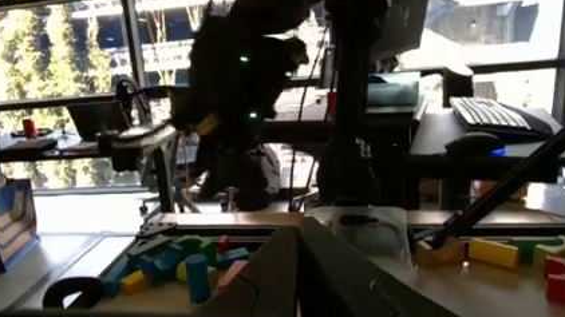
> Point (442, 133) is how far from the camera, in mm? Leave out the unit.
1141
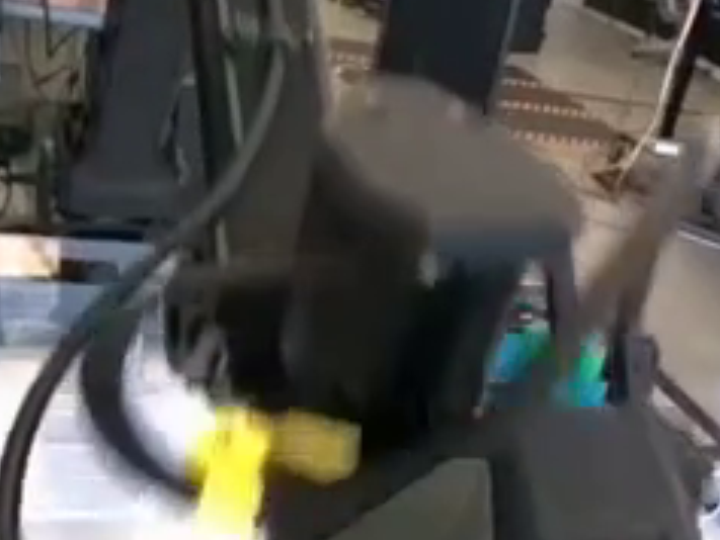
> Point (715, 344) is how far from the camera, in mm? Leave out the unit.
2926
